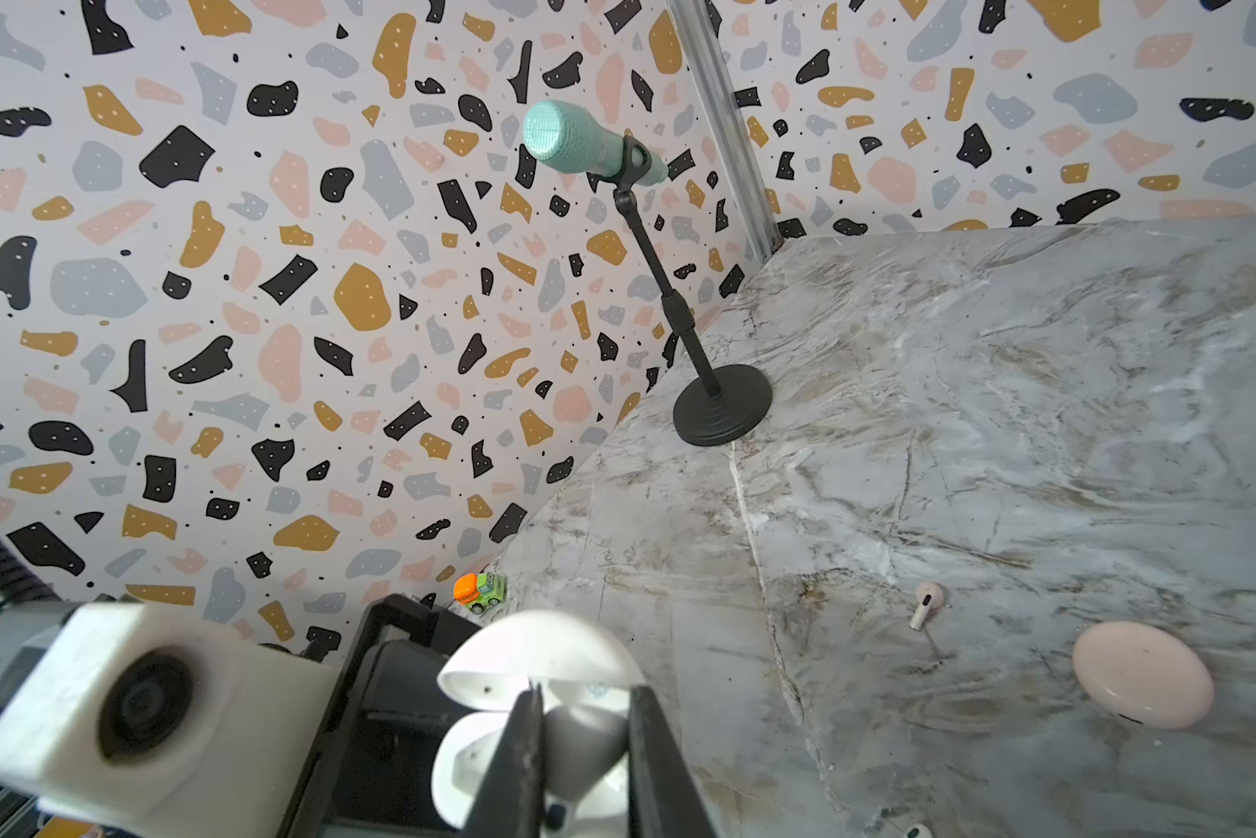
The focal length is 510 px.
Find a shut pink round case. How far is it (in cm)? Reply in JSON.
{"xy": [1142, 683], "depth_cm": 25.8}
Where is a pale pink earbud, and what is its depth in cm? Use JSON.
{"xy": [926, 603], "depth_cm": 34.2}
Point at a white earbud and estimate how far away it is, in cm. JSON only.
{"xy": [582, 742], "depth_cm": 7.7}
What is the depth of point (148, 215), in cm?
46.3
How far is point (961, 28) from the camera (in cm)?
50.2
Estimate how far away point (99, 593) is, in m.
0.50
